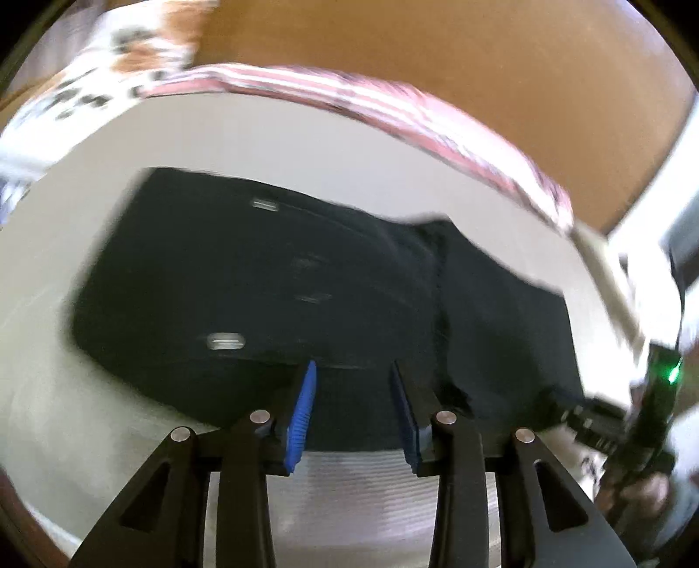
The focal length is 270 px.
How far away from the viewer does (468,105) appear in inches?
19.83

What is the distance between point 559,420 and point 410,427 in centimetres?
29.2

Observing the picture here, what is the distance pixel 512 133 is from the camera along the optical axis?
0.535 m

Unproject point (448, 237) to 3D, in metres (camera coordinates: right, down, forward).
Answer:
(0.113, -0.067, 0.292)

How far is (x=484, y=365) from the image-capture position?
0.225 metres

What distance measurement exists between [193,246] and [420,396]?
183mm

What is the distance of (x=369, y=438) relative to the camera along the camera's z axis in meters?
0.156

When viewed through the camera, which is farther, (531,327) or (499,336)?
(531,327)

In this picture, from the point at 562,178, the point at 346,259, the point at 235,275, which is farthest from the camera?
the point at 562,178

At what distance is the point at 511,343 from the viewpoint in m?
0.255

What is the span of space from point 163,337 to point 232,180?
0.542 ft

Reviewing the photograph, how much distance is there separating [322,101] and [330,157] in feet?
0.584

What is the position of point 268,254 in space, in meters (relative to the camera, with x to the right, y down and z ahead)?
(-0.063, -0.031, 0.198)

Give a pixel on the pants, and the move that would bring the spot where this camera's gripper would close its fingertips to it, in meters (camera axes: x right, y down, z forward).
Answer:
[271, 279], offset (-0.057, -0.046, 0.060)

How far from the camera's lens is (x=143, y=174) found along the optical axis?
0.214 metres

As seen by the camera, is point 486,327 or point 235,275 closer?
point 235,275

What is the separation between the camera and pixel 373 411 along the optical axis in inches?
6.59

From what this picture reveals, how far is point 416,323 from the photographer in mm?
221
